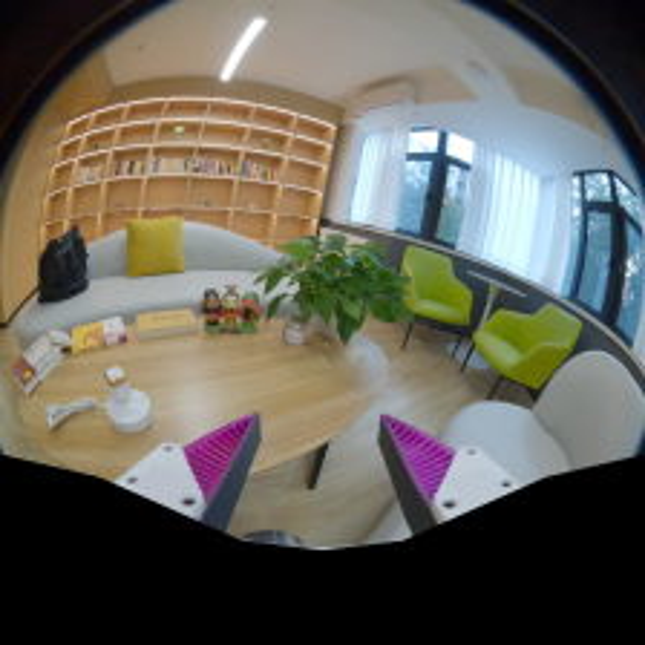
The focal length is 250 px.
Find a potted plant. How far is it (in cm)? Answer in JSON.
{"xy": [335, 283], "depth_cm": 67.9}
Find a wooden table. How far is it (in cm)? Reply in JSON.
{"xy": [231, 390], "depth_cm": 51.6}
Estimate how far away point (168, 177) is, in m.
2.079
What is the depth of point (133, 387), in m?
0.424
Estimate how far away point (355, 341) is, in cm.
86.3
